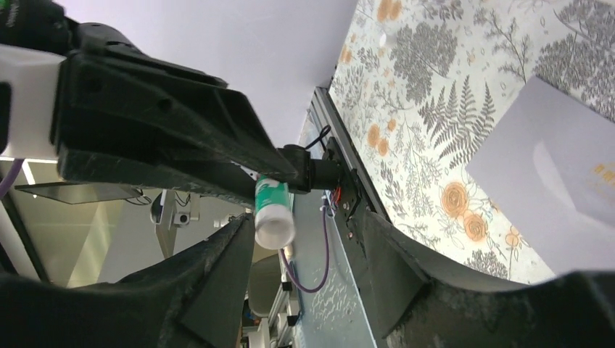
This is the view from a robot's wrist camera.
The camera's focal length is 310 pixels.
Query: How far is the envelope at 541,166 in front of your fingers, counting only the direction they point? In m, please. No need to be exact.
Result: The forward offset of the envelope at 541,166 from the gripper's fingertips along the tool axis is 0.10 metres.
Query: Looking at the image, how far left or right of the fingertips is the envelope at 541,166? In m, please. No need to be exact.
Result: The lateral offset of the envelope at 541,166 from the gripper fingertips is 0.20 metres right.
